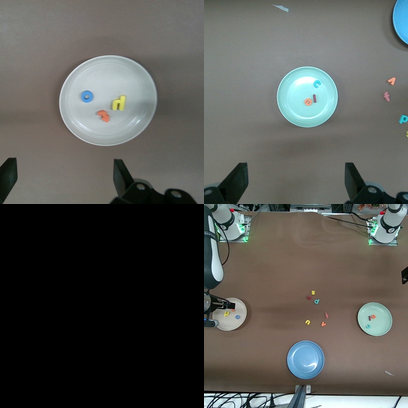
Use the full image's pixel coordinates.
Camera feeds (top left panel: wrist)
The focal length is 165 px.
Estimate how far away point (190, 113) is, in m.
0.358
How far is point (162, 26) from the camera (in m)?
0.304
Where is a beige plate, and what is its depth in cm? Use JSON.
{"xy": [110, 77], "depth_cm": 33.4}
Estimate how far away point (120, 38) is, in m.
0.314
